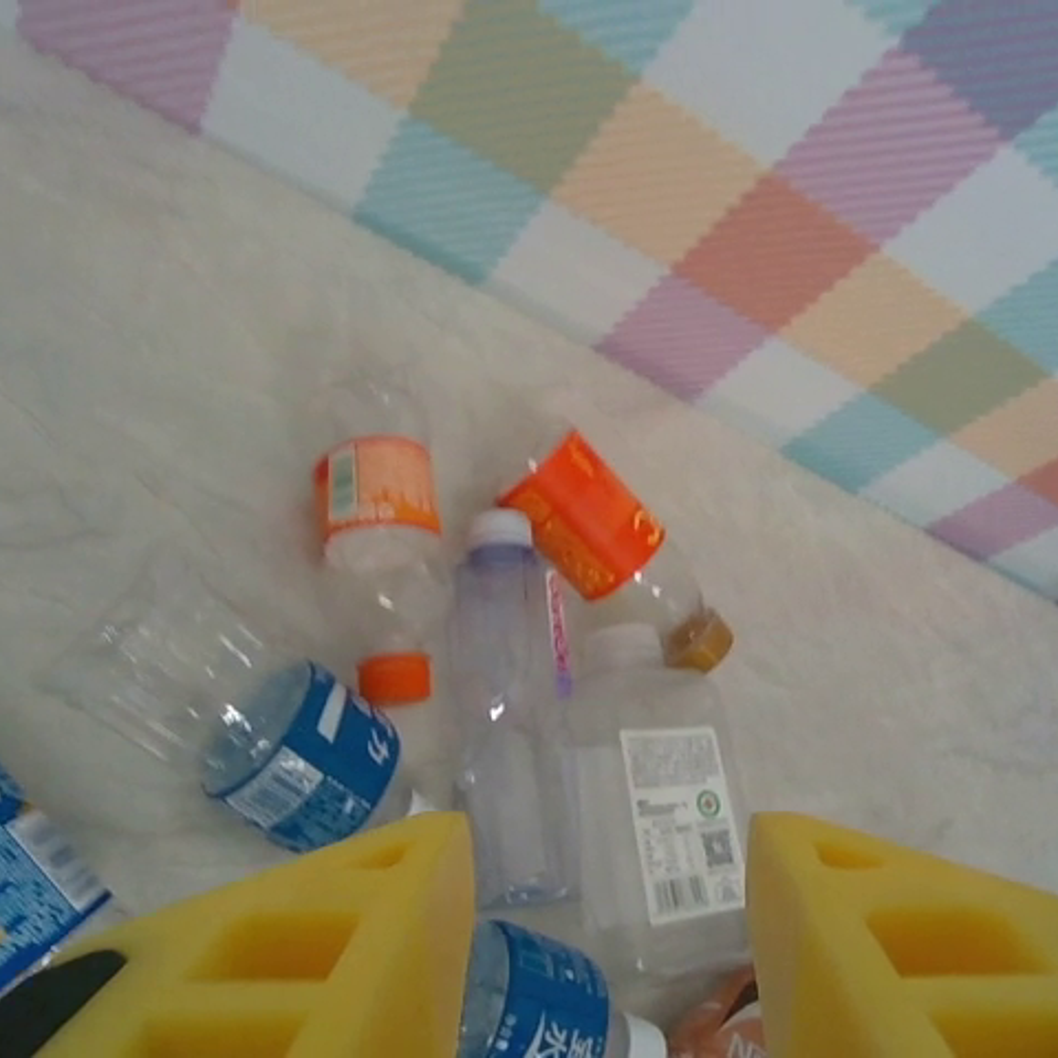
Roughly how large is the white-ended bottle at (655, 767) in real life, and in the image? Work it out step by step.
Physical span ~ 15.9 cm
Endpoints: (645, 627), (671, 974)
Apparent span = sqrt((671 - 645)**2 + (974 - 627)**2) = 348 px
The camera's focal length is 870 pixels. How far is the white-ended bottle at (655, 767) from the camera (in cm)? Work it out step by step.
Depth = focal length * physical span / apparent span = 870 * 15.9 / 348 = 39.8 cm
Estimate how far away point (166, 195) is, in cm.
43.8
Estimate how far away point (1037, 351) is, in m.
0.569
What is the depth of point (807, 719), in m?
0.553
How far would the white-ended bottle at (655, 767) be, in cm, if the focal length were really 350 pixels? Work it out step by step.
Depth = focal length * physical span / apparent span = 350 * 15.9 / 348 = 16.0 cm
